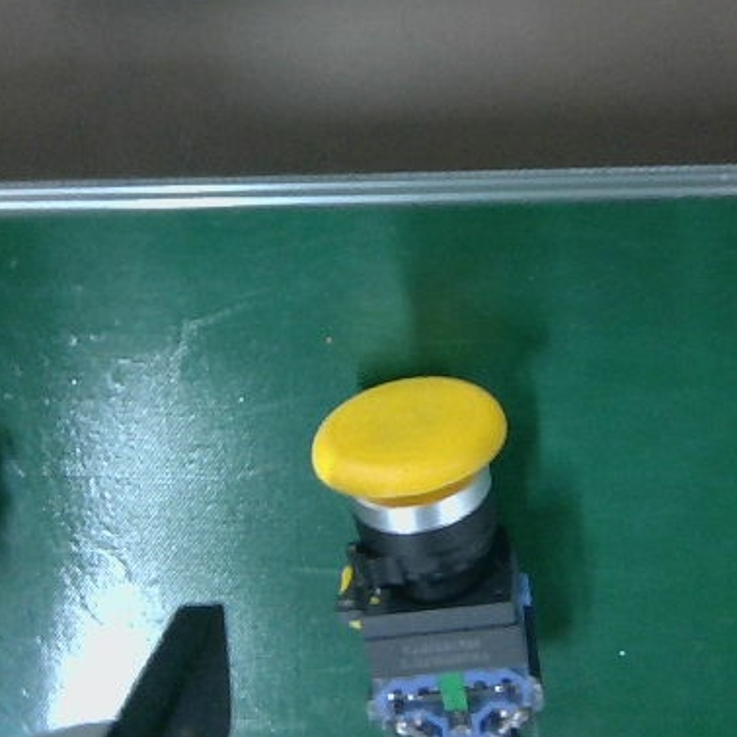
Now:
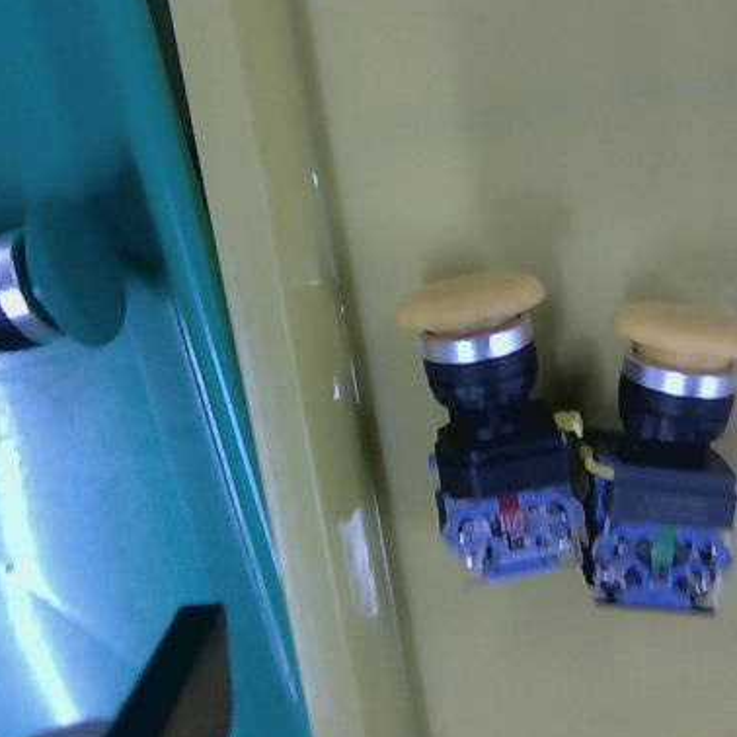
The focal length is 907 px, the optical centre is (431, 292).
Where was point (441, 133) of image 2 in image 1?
out of view
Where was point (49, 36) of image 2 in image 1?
out of view
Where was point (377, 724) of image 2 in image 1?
out of view
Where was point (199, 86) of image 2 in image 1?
out of view
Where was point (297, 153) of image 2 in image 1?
out of view
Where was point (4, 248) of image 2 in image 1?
out of view
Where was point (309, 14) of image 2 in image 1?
out of view
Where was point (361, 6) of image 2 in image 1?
out of view
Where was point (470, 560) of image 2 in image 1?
out of view
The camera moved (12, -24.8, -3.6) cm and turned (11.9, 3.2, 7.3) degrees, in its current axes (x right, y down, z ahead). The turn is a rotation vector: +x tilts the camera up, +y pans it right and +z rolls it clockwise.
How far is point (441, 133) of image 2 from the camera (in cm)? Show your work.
Match in image 1: out of view, so can't triangulate
Depth ~ 24.4 cm
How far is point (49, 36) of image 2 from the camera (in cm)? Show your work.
Match in image 1: out of view, so can't triangulate
Depth ~ 23.7 cm
